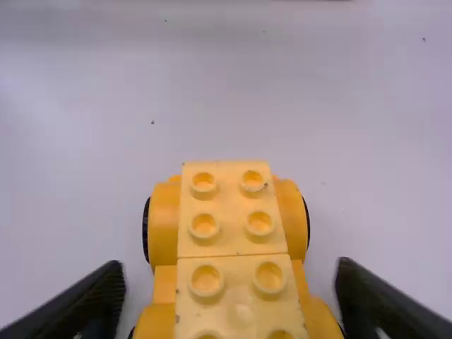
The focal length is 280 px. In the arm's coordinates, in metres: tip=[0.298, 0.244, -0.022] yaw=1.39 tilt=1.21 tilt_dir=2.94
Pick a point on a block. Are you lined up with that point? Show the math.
Block: at (229, 217)
Where the gripper would land if it went straight down: (228, 274)
Error right in the image ≈ 0.000 m
Error up in the image ≈ 0.007 m
Image right, in the arm's axes = (cos(yaw), sin(yaw)) = (cos(1.39), sin(1.39)) = (0.180, 0.984)
Image up, in the arm's axes = (-sin(yaw), cos(yaw)) = (-0.984, 0.180)
Move = error right × image right + error up × image up = 0.000 × (0.180, 0.984) + 0.007 × (-0.984, 0.180) = (-0.007, 0.001) m
Goal = tip + move = (0.298, 0.244) + (-0.007, 0.001) = (0.291, 0.245) m
Length of the move = √((-0.007)² + 0.001²) = 0.007 m
Lined up (within 0.02 m)? 0.007 < 0.02, so yes
